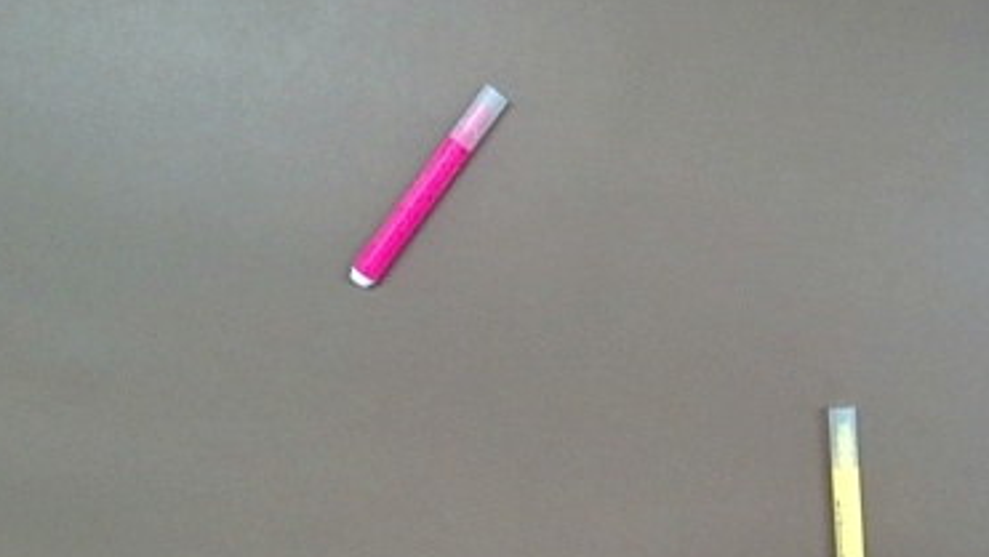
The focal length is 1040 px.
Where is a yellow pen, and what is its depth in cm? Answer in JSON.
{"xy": [841, 419], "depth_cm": 60.5}
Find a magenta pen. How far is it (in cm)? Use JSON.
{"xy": [379, 254], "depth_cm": 58.2}
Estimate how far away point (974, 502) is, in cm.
61.5
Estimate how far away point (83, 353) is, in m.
0.600
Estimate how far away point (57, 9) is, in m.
0.574
